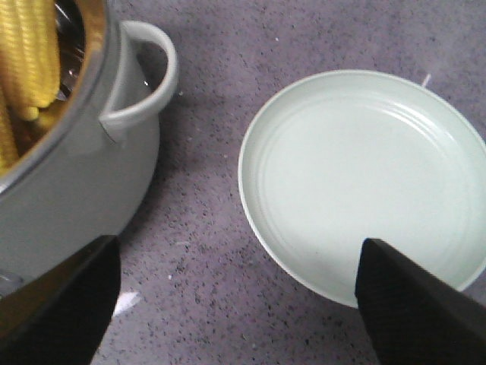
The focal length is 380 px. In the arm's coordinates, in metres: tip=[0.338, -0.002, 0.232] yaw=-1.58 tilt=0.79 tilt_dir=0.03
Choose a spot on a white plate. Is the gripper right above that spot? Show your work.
White plate: pixel (353, 156)
Going straight down, the gripper lands at: (246, 309)
Error right in the image ≈ 0.090 m
Error up in the image ≈ 0.124 m
Image right, in the arm's axes = (cos(yaw), sin(yaw)) = (cos(-1.58), sin(-1.58)) = (-0.009, -1.000)
Image up, in the arm's axes = (-sin(yaw), cos(yaw)) = (1.000, -0.009)
Move = error right × image right + error up × image up = 0.090 × (-0.009, -1.000) + 0.124 × (1.000, -0.009) = (0.123, -0.091) m
Goal = tip + move = (0.338, -0.002) + (0.123, -0.091) = (0.461, -0.093) m
Distance to move = √(0.123² + (-0.091)²) = 0.153 m
Lined up (within 0.02 m)? 0.153 ≥ 0.02, so no
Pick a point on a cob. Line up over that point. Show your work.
Cob: pixel (29, 49)
Going straight down, the gripper lands at: (246, 309)
Error right in the image ≈ -0.142 m
Error up in the image ≈ 0.151 m
Image right, in the arm's axes = (cos(yaw), sin(yaw)) = (cos(-1.58), sin(-1.58)) = (-0.009, -1.000)
Image up, in the arm's axes = (-sin(yaw), cos(yaw)) = (1.000, -0.009)
Move = error right × image right + error up × image up = -0.142 × (-0.009, -1.000) + 0.151 × (1.000, -0.009) = (0.152, 0.141) m
Goal = tip + move = (0.338, -0.002) + (0.152, 0.141) = (0.490, 0.139) m
Distance to move = √(0.152² + 0.141²) = 0.207 m
Lined up already (within 0.02 m)? 0.207 ≥ 0.02, so no
